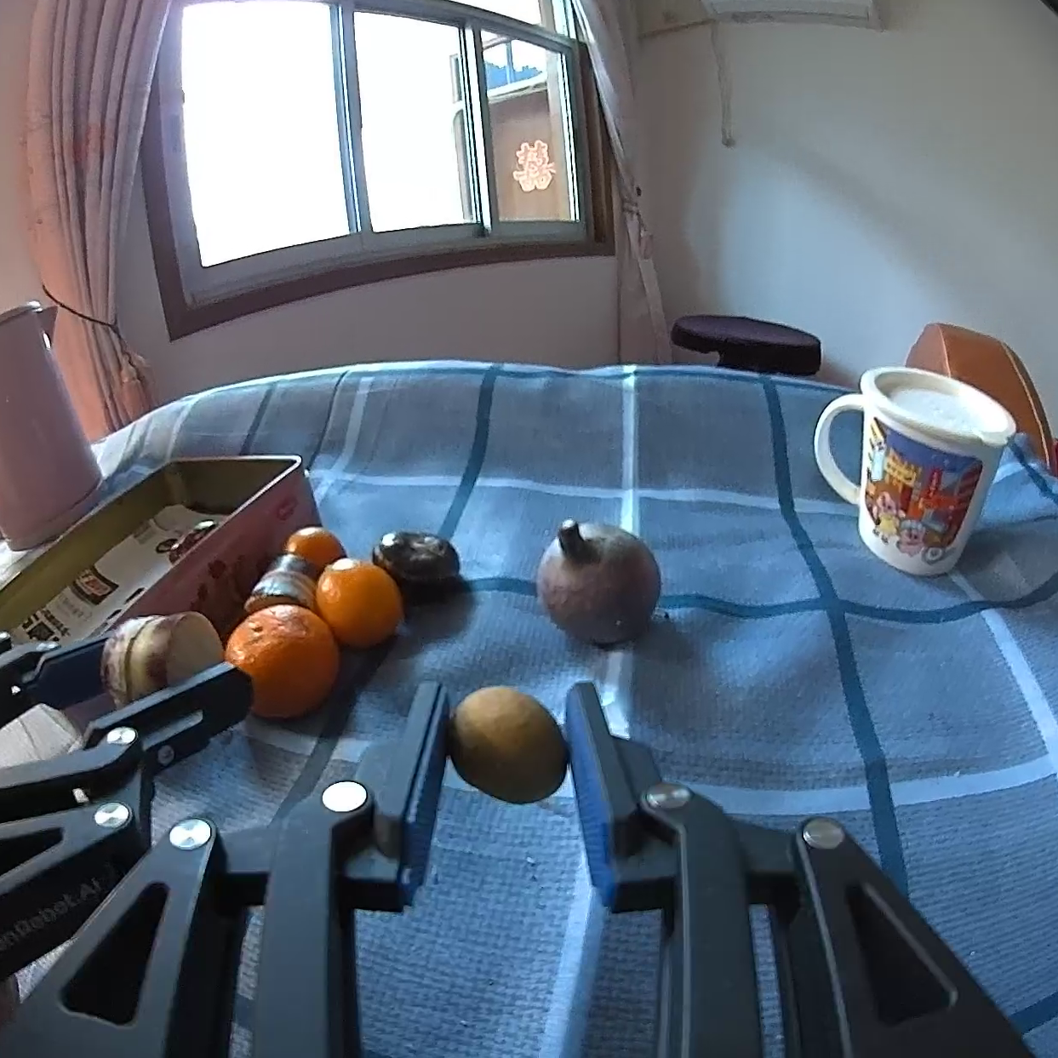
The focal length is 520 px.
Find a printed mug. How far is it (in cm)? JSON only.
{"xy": [937, 435], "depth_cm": 17.8}
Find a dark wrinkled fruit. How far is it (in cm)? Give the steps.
Position in the image: (422, 562)
Endpoints: (392, 532), (447, 591)
Apparent size = √((447 − 392)² + (591 − 532)²) = 81 px
Real size ≈ 3.9 cm
Depth = focal length × real size ÷ apparent size = 520 × 3.9 ÷ 81 = 25.0 cm
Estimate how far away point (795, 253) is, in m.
1.72
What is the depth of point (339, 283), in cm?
122.2
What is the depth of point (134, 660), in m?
0.12
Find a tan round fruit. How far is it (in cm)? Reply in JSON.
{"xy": [507, 746], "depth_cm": 10.5}
